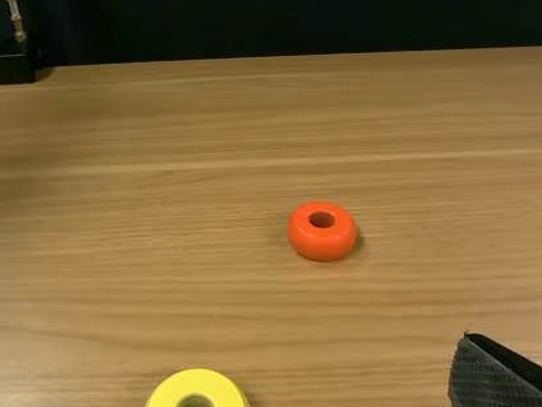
<question>What's the z-distance of pixel (121, 72) from the camera? Answer in a sentence.</question>
<answer>Relative to the camera, pixel (121, 72) sits at a depth of 565 mm.</answer>
<question>From this vantage point, how far off is pixel (462, 249)? Answer in a sentence.</question>
<answer>The distance from the camera to pixel (462, 249) is 347 mm.</answer>
<question>Straight-line distance, pixel (53, 330) to pixel (274, 8)? Answer in a sentence.</question>
<answer>The segment joining pixel (53, 330) and pixel (274, 8) has a length of 542 mm.</answer>
<question>How far is pixel (53, 330) from me, looking through this camera? Answer in a sentence.</question>
<answer>Measured from the camera, pixel (53, 330) is 278 mm away.</answer>
